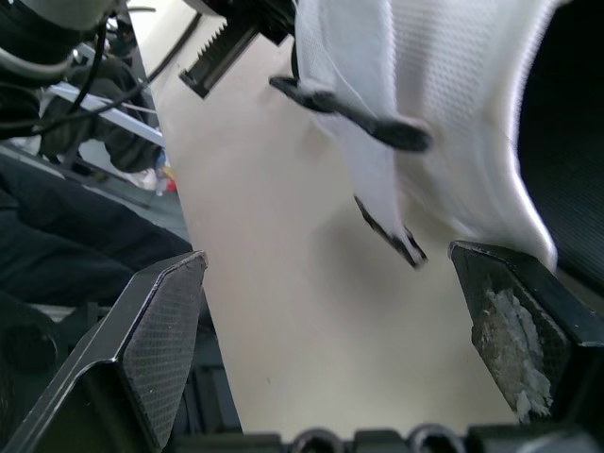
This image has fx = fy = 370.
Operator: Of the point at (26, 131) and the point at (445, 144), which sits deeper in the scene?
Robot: Probably the point at (26, 131).
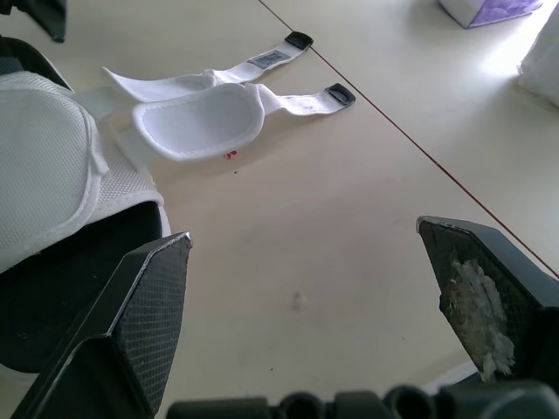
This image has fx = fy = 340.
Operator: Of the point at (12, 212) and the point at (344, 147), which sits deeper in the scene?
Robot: Probably the point at (344, 147).
